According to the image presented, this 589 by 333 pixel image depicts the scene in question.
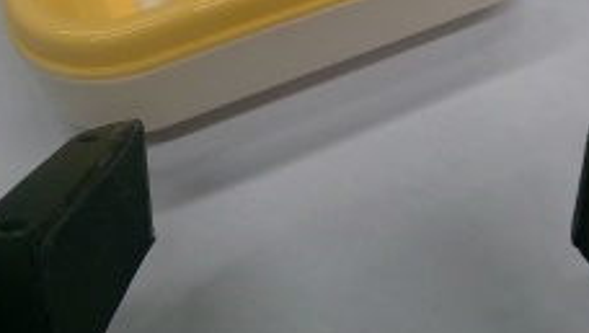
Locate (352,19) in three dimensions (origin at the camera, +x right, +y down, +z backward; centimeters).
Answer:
(1.3, -3.2, -11.9)

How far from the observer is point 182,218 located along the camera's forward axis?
12.2cm

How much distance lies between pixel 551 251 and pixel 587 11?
7.5 centimetres

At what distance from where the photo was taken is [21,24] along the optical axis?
0.105 metres

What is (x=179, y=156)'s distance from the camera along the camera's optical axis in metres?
0.130

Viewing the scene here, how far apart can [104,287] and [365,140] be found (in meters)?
0.071

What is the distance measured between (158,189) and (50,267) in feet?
0.204

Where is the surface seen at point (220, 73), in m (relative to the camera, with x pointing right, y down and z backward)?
(-0.015, -0.019, -0.116)

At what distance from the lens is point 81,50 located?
102 mm

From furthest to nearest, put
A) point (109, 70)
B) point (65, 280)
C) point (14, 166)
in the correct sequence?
point (14, 166)
point (109, 70)
point (65, 280)

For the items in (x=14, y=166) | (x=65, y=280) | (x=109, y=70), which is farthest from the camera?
(x=14, y=166)

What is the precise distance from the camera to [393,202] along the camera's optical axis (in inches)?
4.79

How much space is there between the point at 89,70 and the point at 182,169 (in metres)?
0.033

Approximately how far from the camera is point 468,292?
0.111 meters

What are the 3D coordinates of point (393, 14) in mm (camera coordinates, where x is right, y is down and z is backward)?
(23, -35, -125)

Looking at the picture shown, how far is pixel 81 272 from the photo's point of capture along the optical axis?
7.2cm

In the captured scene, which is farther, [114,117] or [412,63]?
[412,63]

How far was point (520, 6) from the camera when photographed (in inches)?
5.95

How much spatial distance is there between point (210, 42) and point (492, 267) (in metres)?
0.072

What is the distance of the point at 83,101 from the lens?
4.40 inches

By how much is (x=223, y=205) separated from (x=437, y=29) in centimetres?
7.4

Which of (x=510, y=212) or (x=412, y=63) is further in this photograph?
(x=412, y=63)

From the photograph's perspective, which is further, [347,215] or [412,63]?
[412,63]
